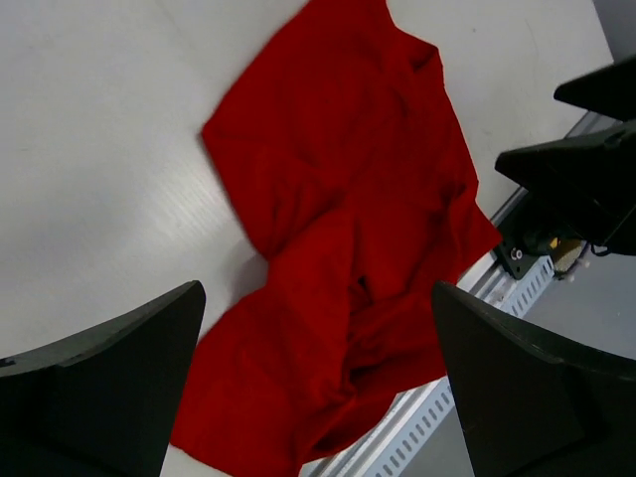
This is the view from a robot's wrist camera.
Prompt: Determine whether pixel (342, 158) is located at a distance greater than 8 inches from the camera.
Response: yep

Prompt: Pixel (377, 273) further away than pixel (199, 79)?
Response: yep

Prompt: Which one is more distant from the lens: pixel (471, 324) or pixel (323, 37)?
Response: Pixel (323, 37) is the farther one.

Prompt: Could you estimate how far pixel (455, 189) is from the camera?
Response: The camera is 16.1 inches from pixel (455, 189).

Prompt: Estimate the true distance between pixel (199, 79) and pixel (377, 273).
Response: About 8.7 inches apart.

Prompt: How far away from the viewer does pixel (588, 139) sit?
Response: Depth: 8.2 inches.

